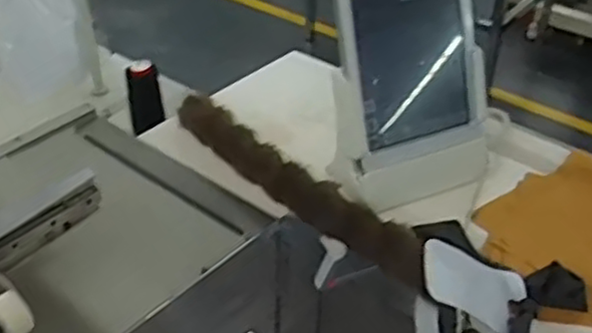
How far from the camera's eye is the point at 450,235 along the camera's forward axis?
69.3cm

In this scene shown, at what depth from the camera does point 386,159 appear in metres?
0.739

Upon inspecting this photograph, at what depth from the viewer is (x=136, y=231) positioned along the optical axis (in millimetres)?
689

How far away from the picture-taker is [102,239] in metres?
0.676

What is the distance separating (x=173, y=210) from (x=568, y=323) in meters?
0.384

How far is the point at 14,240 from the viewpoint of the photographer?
62.1 cm

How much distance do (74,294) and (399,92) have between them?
37.6cm

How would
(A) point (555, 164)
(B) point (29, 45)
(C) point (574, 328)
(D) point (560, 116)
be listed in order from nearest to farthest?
(C) point (574, 328) → (A) point (555, 164) → (B) point (29, 45) → (D) point (560, 116)

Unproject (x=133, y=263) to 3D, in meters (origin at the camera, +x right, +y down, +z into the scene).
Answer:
(-0.152, 0.091, 0.668)

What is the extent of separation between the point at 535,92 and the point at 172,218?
2.337m

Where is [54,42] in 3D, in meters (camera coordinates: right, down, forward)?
(-0.344, -0.176, 1.023)

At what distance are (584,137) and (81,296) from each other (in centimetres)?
245.9

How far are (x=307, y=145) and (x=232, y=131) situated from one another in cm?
10.5

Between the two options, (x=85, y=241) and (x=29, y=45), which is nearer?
(x=85, y=241)

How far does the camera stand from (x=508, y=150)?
865mm

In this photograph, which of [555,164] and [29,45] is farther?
[29,45]

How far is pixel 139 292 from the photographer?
0.648m

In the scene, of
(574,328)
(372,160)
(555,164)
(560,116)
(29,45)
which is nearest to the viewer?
(574,328)

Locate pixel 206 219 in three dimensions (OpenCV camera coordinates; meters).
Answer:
(-0.091, 0.054, 0.727)

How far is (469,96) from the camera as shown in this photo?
0.769 metres

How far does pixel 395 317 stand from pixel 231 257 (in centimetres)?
16.6

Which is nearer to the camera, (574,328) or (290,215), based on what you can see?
(574,328)

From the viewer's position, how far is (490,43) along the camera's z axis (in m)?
2.576
